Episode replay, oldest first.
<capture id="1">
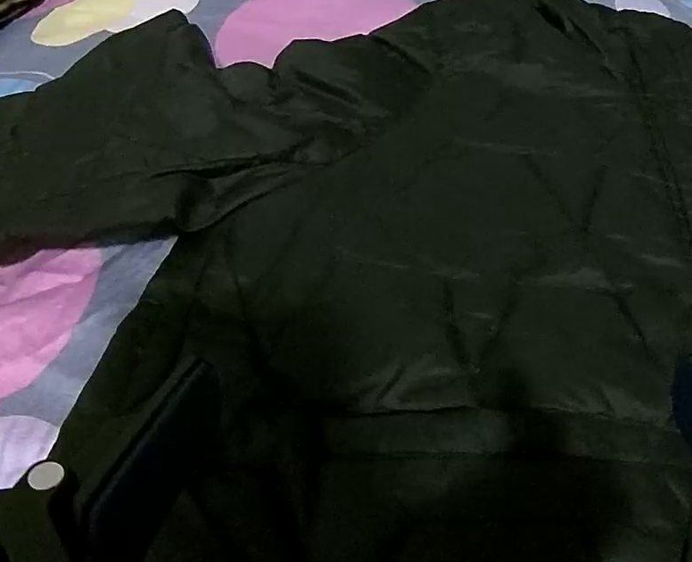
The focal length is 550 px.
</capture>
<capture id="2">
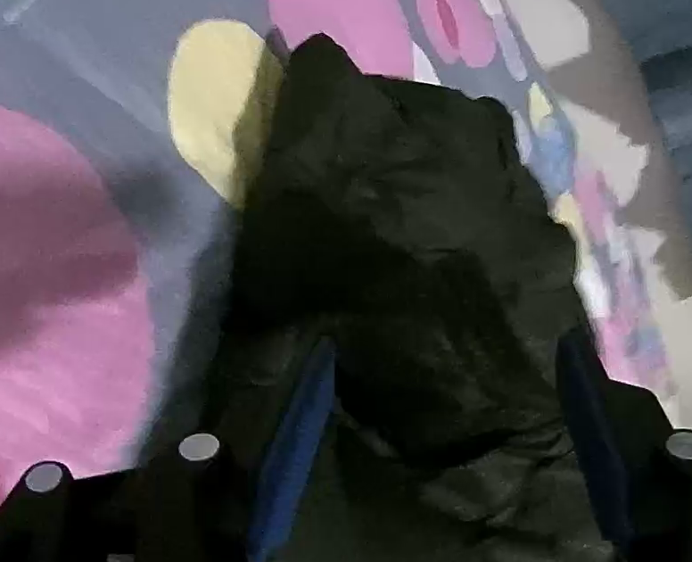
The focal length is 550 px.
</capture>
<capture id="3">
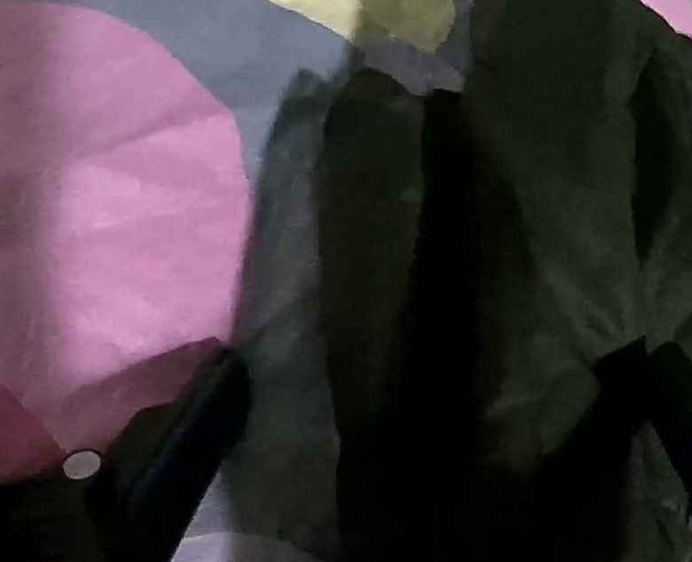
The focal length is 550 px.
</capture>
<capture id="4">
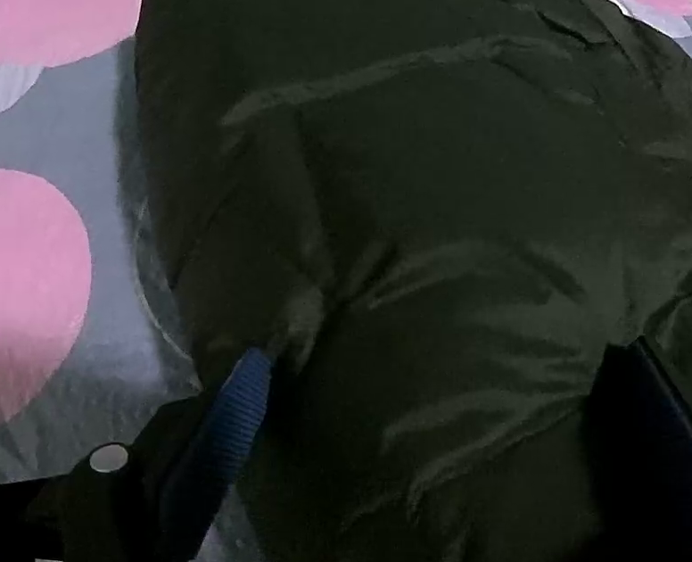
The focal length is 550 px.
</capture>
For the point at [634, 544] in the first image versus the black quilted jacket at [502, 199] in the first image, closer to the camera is the point at [634, 544] in the first image.
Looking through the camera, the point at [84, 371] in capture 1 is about 216 millimeters away.
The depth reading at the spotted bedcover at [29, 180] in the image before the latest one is 101 millimeters.
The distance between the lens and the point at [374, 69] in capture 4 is 146 millimeters.
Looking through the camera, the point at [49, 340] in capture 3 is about 96 millimeters away.
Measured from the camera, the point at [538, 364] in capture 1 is 191 millimeters away.
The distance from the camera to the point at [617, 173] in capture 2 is 1037 millimeters.
